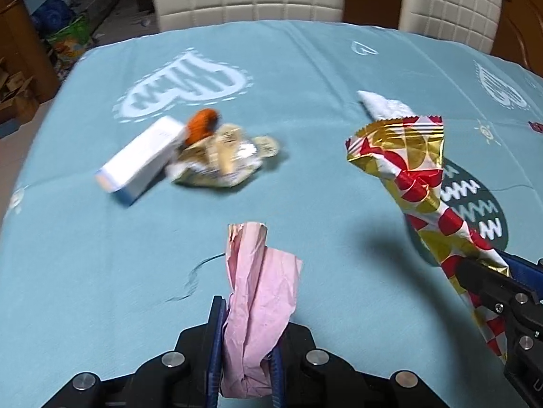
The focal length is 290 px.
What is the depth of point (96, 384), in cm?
6.3
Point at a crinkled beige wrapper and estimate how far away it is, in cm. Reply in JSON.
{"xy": [224, 160], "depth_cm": 23.1}
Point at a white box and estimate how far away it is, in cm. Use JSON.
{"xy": [142, 160], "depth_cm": 22.9}
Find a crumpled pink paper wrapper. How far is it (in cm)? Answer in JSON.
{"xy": [260, 281], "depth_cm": 9.4}
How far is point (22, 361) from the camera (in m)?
0.172
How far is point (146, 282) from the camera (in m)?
0.206
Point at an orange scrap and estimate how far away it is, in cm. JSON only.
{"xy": [200, 122], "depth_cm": 25.1}
